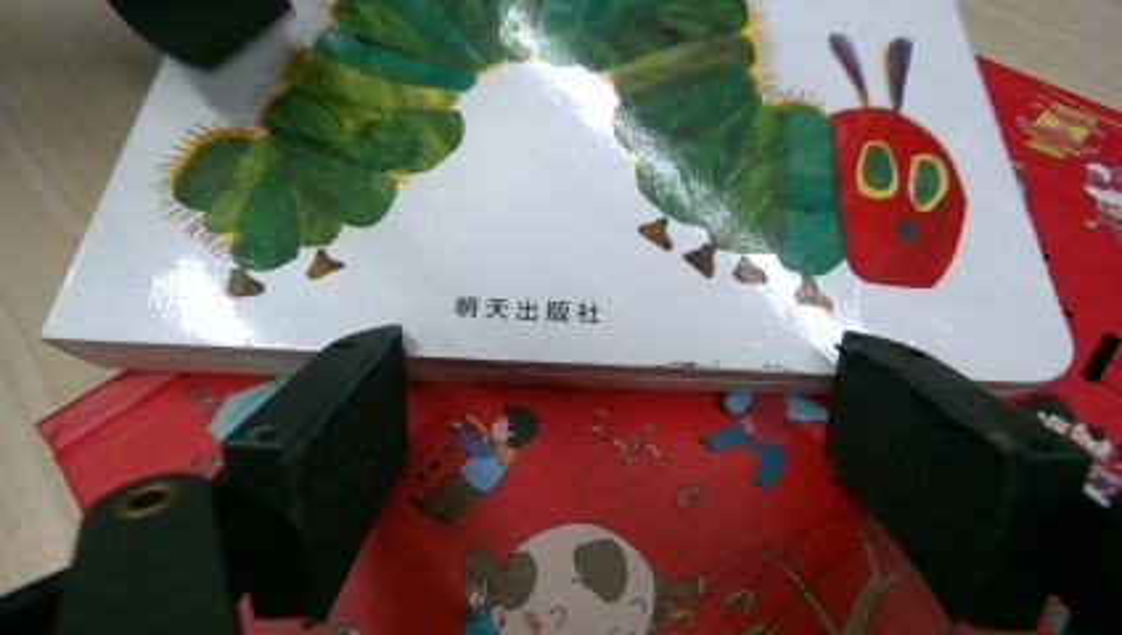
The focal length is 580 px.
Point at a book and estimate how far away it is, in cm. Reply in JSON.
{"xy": [594, 191], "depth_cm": 9.7}
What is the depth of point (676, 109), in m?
0.10
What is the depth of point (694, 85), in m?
0.11
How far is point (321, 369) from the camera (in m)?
0.07
